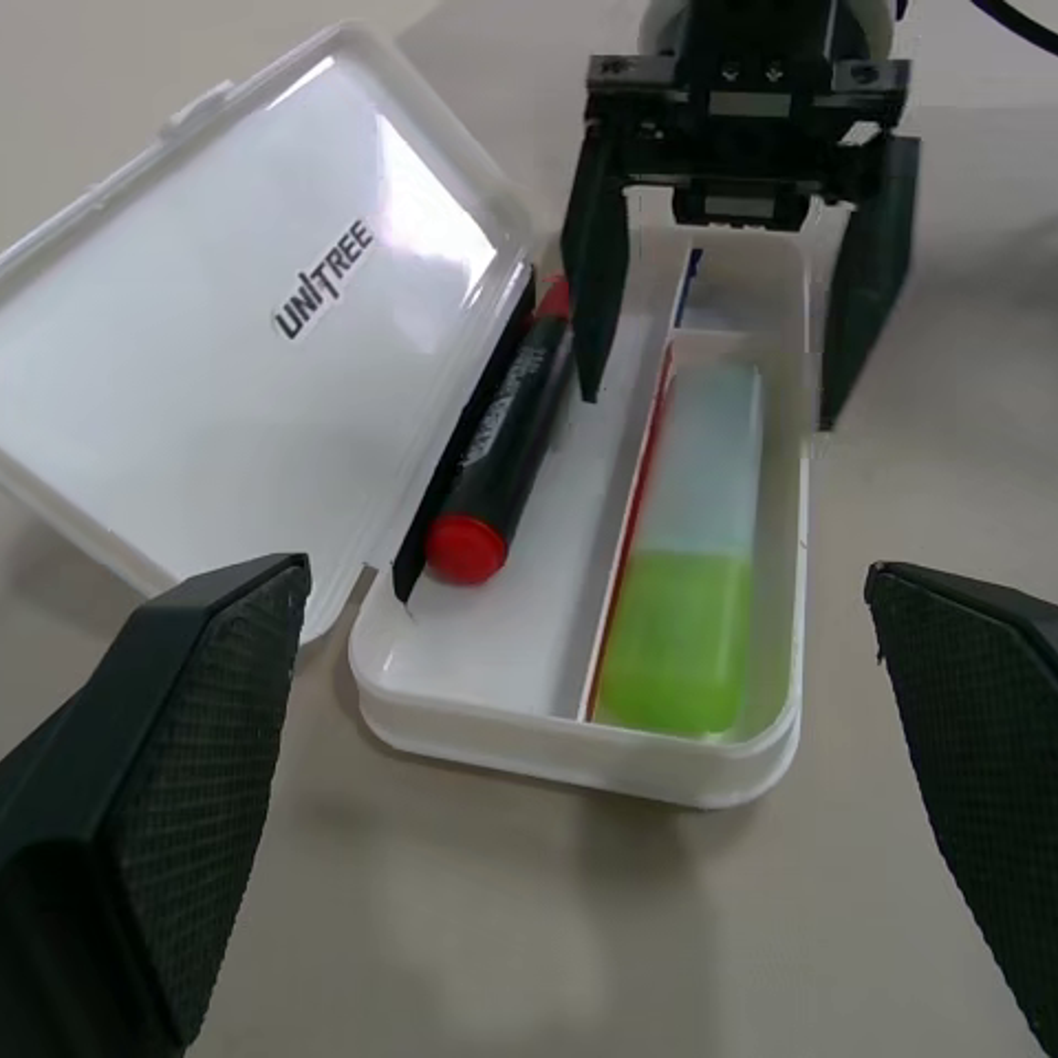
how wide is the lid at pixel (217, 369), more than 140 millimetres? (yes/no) no
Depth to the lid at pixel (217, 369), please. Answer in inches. 7 inches
